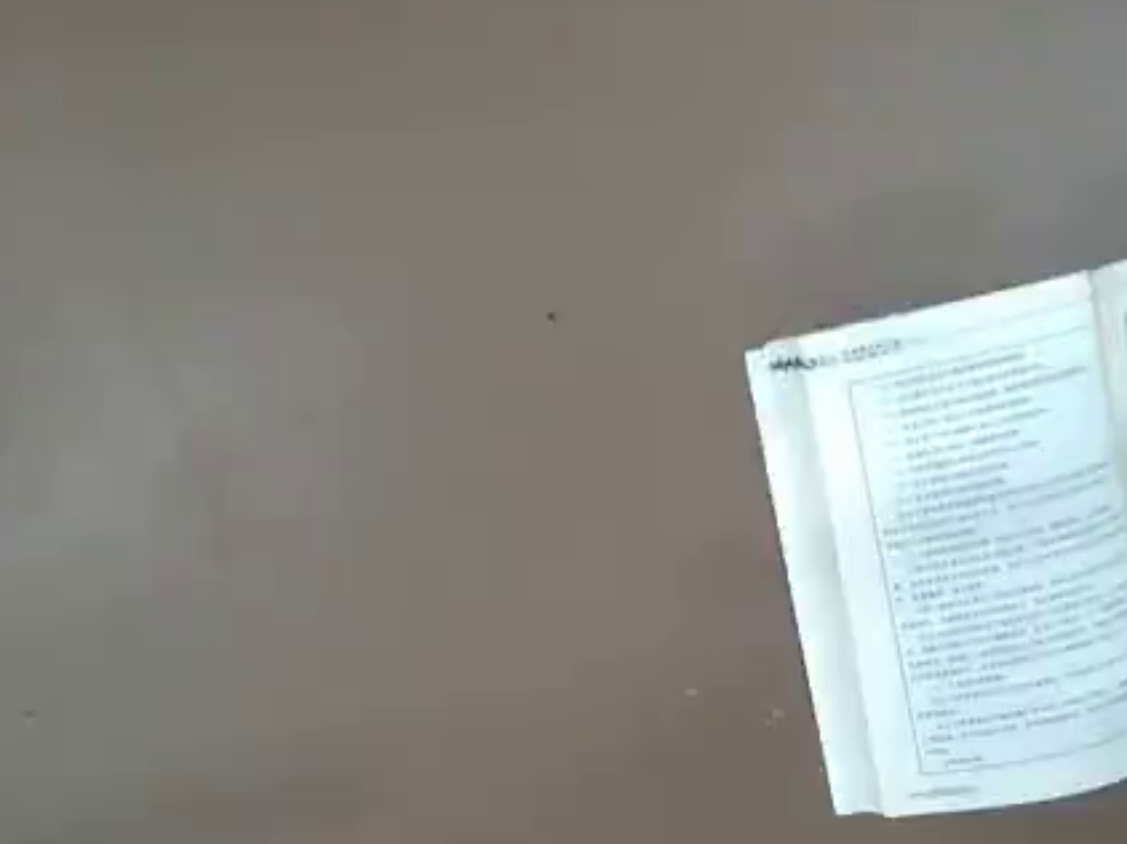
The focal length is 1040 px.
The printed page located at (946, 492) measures 6.2 inches across.
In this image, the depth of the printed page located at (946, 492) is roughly 18.4 inches.
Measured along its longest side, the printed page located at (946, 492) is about 9.3 inches.
